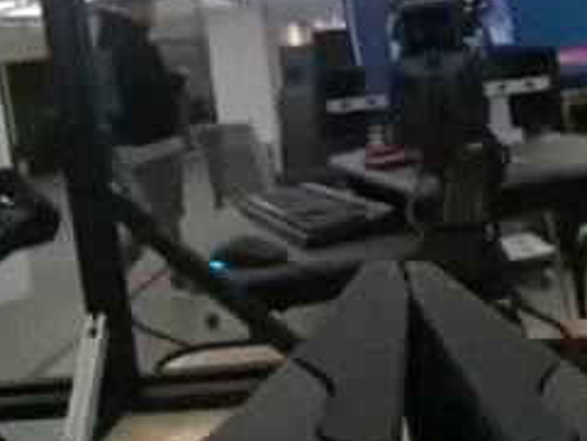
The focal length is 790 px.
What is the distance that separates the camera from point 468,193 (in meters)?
0.738

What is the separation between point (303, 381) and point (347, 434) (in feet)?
0.035

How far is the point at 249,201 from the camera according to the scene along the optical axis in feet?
5.141

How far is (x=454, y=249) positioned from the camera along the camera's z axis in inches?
29.48

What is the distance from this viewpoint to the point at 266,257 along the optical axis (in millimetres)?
1113

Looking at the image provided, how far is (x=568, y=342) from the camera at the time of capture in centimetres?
82.9

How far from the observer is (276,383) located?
72 mm

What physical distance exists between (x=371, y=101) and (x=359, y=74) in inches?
0.95

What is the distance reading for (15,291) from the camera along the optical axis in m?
4.422

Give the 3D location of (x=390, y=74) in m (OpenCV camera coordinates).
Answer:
(0.075, -0.113, 0.603)

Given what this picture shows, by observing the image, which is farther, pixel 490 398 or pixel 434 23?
pixel 434 23

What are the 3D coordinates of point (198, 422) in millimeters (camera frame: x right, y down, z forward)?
(-92, 197, 802)

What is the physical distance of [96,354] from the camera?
2.636ft

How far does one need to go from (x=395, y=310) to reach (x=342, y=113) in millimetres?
546

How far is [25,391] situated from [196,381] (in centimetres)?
18.8

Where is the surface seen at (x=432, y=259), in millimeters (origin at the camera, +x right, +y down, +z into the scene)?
(133, 36, 762)

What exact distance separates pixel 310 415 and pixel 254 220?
1.366m

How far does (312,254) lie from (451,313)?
1049 millimetres

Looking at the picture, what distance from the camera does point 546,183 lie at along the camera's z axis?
45.29 inches
